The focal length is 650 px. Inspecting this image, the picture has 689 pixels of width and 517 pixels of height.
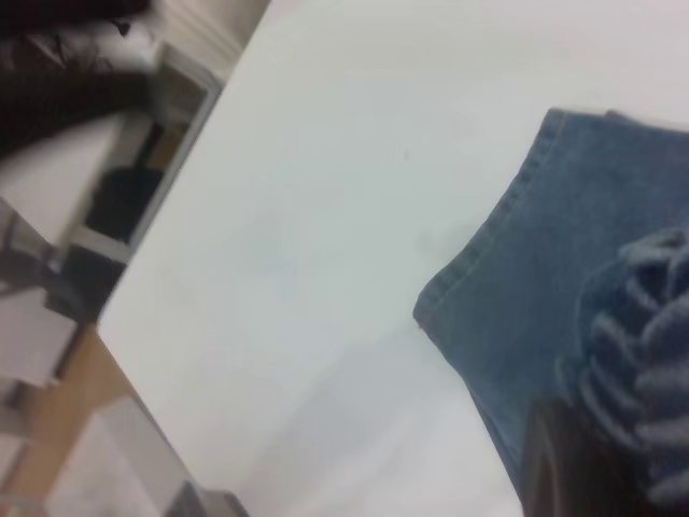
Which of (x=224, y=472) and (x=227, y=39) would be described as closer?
(x=224, y=472)

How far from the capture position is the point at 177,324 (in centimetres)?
73.8

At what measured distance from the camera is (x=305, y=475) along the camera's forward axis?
503 mm

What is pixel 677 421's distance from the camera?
0.104 metres

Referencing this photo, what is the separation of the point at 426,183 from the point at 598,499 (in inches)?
18.40

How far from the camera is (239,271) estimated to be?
2.264ft

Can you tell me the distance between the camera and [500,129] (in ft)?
1.659

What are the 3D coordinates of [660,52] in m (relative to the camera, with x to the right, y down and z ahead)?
(0.210, -0.139, 0.433)

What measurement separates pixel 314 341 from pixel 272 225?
0.557ft

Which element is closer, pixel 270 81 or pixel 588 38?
pixel 588 38

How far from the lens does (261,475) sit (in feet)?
1.769

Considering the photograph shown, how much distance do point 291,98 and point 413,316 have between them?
1.239 ft

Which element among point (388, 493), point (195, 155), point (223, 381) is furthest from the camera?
point (195, 155)

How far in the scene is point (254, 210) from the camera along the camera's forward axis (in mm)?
720

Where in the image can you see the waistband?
[641, 357]

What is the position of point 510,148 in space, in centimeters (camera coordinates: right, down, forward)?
(12.8, -8.7, 48.9)

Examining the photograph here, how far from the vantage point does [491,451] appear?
400 mm

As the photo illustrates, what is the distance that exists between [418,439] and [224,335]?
11.06 inches
